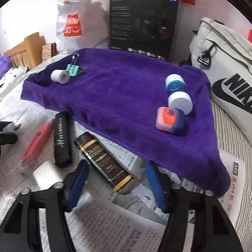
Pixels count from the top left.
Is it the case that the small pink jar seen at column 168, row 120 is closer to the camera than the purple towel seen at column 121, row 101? yes
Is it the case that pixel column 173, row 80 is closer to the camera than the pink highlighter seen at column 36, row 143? no
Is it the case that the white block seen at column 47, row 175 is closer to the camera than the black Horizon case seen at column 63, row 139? yes
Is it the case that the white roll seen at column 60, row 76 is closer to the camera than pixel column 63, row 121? no
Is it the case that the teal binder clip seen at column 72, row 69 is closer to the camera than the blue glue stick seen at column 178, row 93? no
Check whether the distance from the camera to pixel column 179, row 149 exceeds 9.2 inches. no
